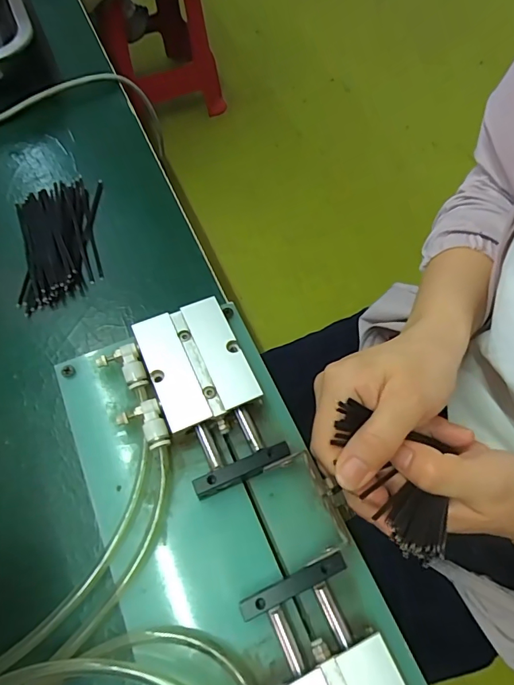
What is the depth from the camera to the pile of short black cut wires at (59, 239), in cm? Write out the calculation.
Opposite edges: (55, 182), (57, 306)
True span across the line of sight ~ 9.1 cm
Span in the image = sqrt((57 - 55)**2 + (306 - 182)**2) = 124 px
Focal length ~ 440 px
Depth = focal length * true span / span in the image = 440 * 9.1 / 124 = 32.3 cm
